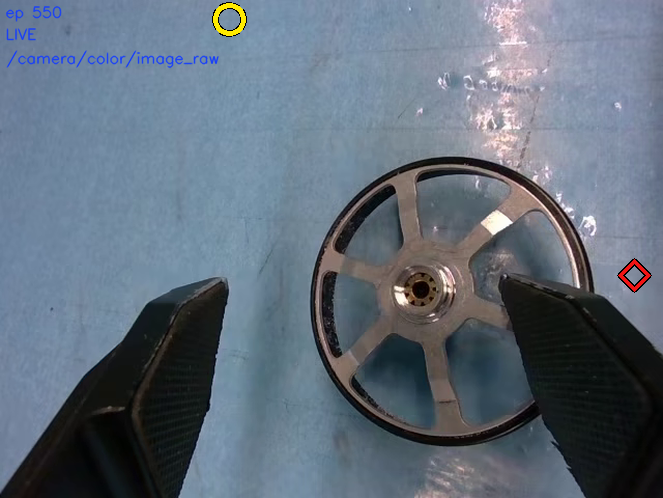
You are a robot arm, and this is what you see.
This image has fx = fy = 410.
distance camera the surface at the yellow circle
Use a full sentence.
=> The surface at the yellow circle sits 19.9cm from the camera.
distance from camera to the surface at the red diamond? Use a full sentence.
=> Seen from the camera, the surface at the red diamond lies at a depth of 13.2cm.
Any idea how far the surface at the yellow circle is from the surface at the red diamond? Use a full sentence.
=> The direct distance between the surface at the yellow circle and the surface at the red diamond works out to 20.6cm.
